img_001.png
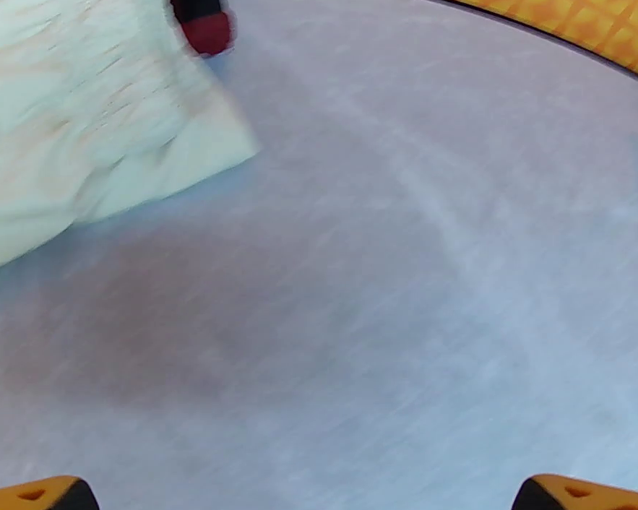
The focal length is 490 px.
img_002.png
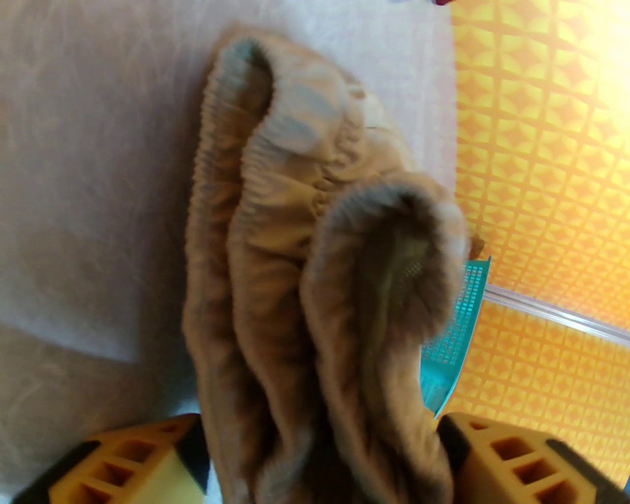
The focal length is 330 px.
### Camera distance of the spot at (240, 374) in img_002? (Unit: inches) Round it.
3 in

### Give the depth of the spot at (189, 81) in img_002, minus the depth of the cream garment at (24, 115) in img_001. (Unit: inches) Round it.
-6 in

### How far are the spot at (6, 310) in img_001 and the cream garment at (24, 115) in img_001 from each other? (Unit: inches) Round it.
4 in

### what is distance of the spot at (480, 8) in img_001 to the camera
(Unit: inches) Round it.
18 in

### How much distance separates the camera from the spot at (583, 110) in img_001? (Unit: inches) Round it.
17 in

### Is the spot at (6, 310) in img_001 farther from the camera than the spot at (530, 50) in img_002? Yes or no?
no

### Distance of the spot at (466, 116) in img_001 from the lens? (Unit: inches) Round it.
14 in

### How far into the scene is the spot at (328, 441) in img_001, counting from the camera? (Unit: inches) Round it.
9 in

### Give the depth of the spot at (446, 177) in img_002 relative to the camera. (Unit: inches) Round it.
18 in

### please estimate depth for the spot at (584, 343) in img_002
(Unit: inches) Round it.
28 in

